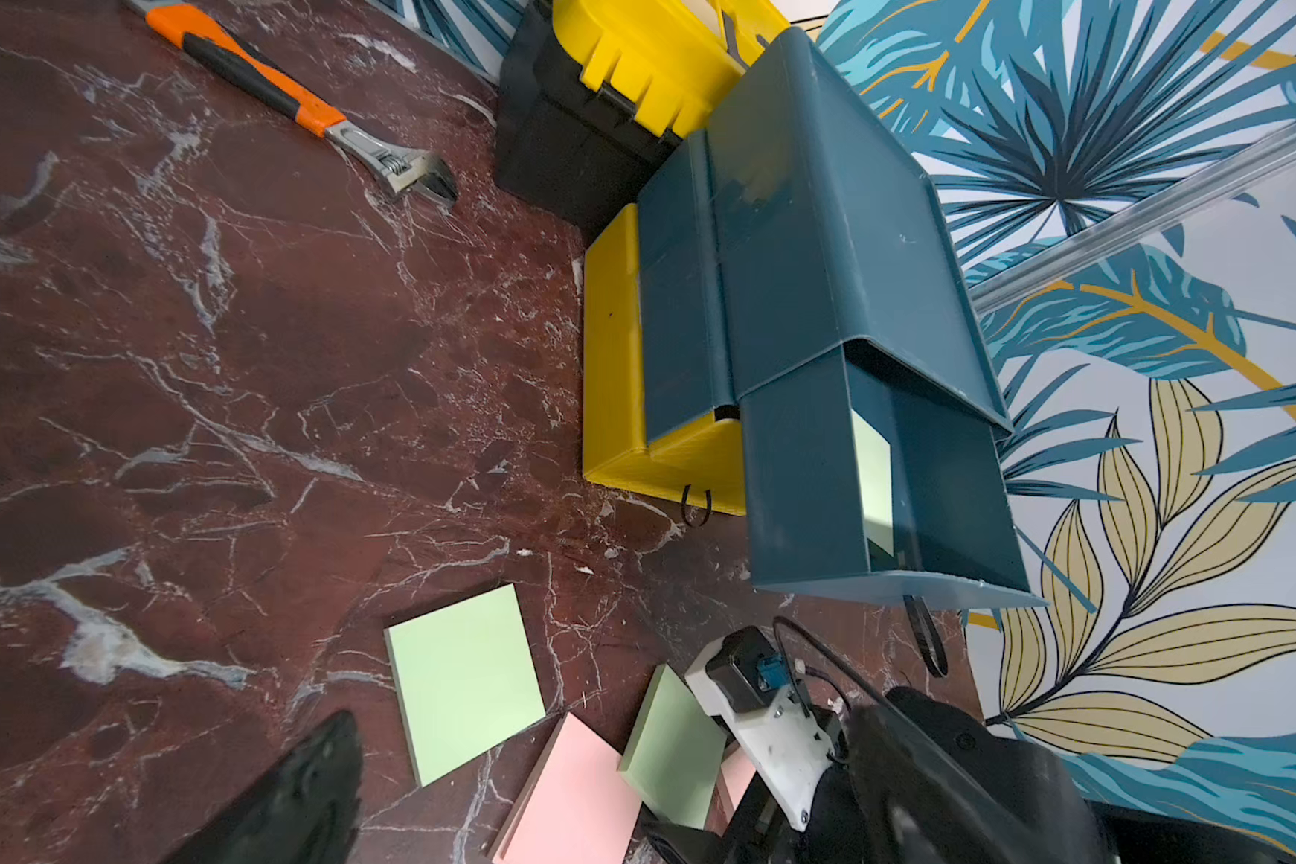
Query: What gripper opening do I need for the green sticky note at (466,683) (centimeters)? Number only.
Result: 7.8
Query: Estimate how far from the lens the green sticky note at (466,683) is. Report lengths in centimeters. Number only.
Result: 28.6
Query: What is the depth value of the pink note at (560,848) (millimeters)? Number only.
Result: 290
